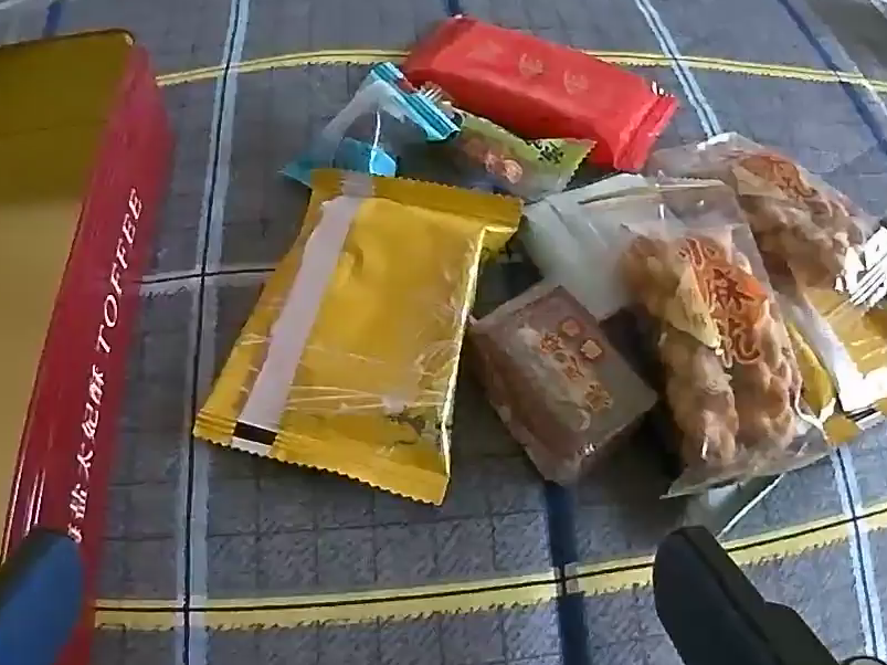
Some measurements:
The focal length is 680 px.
If the red packet @ (540,91) and the yellow packet @ (338,375) swapped places, which way would the red packet @ (540,91) have to move across the image, right or left?
Options: right | left
Answer:
left
A speaker who always confuses left and right asks for 'the right one' of the yellow packet @ (338,375) and the red packet @ (540,91) in this picture. Which do they actually want, the red packet @ (540,91) or the yellow packet @ (338,375)?
Options: the yellow packet | the red packet
Answer:
the yellow packet
